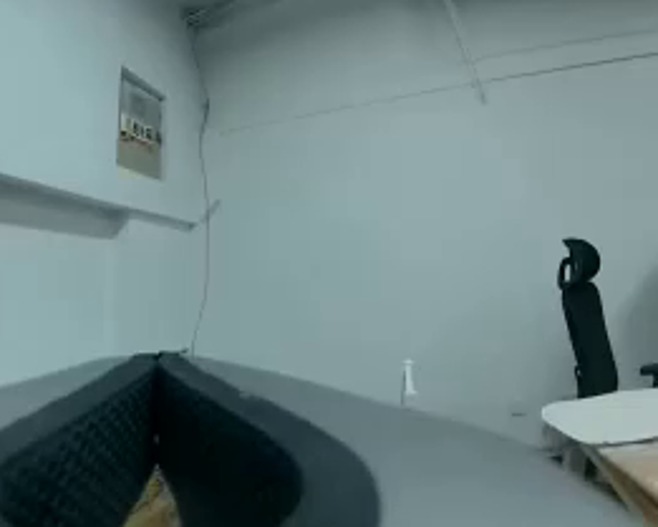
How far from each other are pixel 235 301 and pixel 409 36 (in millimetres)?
1852

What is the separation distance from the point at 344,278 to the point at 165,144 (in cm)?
121.0

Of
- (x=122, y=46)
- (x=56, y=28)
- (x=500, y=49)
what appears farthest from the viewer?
(x=500, y=49)

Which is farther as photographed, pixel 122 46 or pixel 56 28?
pixel 122 46

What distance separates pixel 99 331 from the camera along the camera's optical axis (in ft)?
4.91

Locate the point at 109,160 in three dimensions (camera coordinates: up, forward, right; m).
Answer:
(0.420, 1.373, -0.899)

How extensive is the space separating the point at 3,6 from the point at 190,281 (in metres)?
1.76

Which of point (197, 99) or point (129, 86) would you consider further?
point (197, 99)

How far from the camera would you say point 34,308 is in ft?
3.74

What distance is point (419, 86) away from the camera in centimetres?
209.1

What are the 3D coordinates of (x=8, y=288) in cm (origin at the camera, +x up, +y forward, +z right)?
(-14.8, 102.1, -107.3)

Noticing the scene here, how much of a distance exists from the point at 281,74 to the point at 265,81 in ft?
0.35

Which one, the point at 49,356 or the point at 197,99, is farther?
the point at 197,99

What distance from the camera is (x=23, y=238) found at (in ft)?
3.53

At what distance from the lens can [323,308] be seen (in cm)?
218.5

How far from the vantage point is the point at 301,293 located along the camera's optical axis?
220.4cm

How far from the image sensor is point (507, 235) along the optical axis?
2.04 meters

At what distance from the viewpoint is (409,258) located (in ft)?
6.94

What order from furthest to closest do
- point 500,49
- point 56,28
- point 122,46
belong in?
point 500,49
point 122,46
point 56,28

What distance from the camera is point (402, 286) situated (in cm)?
212.4

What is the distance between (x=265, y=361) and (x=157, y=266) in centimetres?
83.9

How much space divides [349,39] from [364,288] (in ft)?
4.74

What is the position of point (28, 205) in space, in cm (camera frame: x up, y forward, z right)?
(17.4, 108.8, -107.4)
